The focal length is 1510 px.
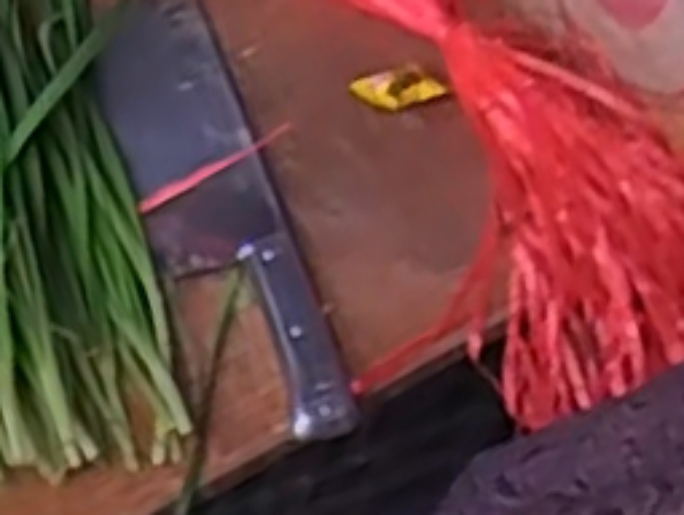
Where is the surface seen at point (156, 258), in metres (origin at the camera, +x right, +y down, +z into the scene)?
(-0.090, 0.000, 0.735)

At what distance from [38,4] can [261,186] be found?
0.161m

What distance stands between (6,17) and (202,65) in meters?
0.106

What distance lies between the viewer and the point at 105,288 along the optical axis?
0.704 metres

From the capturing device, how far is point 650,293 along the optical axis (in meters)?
0.764

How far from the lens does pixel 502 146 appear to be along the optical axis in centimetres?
79.8

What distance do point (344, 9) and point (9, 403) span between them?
0.325 meters

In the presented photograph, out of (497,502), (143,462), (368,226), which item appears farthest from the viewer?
(368,226)

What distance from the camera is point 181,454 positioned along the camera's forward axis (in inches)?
26.50

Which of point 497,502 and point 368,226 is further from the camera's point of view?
point 368,226

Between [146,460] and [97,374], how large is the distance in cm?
4.8

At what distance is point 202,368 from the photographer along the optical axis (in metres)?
0.704

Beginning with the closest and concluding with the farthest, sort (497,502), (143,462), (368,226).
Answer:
(497,502)
(143,462)
(368,226)

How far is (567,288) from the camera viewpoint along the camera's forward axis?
769 mm

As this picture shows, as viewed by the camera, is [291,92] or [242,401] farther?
[291,92]

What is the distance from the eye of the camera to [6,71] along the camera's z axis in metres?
0.743

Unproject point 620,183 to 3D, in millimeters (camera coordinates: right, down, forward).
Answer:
(139, -36, 790)

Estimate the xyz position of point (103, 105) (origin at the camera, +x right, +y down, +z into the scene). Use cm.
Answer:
(-12.3, -7.8, 77.8)

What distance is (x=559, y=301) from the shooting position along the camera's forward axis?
76.5 centimetres

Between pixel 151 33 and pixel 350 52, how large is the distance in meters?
0.109

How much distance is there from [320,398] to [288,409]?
0.057ft

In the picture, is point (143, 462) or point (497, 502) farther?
point (143, 462)

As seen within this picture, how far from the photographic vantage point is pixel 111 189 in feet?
2.423
